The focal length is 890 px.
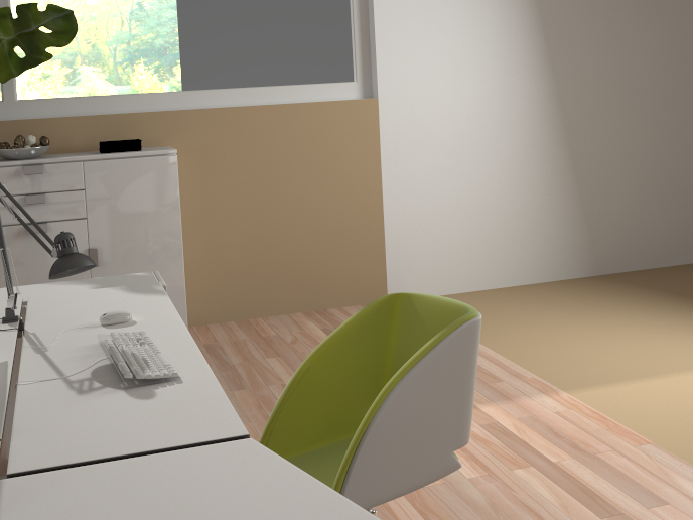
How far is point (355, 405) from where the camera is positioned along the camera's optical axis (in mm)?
2537

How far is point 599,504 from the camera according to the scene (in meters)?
3.07

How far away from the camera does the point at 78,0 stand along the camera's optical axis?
4957 mm

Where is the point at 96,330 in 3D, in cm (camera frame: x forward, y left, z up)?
(277, 77, -21)

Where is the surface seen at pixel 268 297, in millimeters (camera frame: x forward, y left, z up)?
(5529, 482, -227)

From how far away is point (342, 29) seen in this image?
549cm

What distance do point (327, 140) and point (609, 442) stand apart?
8.68 ft

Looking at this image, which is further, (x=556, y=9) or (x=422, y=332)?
(x=556, y=9)

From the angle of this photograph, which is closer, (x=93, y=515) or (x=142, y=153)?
(x=93, y=515)

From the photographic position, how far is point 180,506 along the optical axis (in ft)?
5.28

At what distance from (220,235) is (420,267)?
52.6 inches

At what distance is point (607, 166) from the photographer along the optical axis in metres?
6.14

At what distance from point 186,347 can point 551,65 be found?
410 cm

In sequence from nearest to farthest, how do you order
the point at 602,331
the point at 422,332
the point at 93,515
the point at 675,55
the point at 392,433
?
the point at 93,515 → the point at 392,433 → the point at 422,332 → the point at 602,331 → the point at 675,55

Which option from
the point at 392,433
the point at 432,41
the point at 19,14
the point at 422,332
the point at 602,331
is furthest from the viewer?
the point at 432,41

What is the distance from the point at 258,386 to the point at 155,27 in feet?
7.36

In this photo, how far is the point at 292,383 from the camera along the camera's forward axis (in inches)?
94.4

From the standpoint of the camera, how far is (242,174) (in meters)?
5.34

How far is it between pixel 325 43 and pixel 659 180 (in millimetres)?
2586

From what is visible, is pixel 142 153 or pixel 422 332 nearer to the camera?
pixel 422 332

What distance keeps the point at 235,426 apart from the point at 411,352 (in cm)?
72

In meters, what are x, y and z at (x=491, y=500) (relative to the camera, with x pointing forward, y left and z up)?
(3.12, -0.48, -0.79)

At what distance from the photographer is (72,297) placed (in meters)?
3.21
